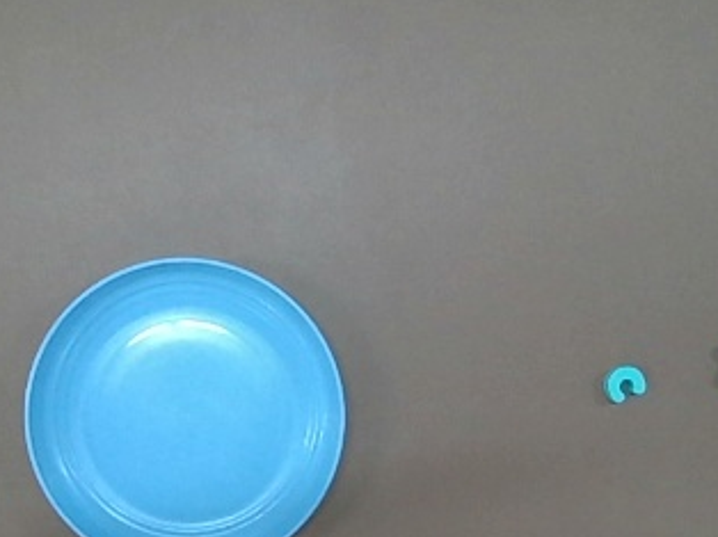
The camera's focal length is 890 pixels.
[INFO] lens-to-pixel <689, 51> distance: 609 mm
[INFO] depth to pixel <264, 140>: 573 mm
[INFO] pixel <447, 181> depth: 586 mm
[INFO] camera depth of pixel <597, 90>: 601 mm
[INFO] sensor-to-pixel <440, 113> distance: 588 mm
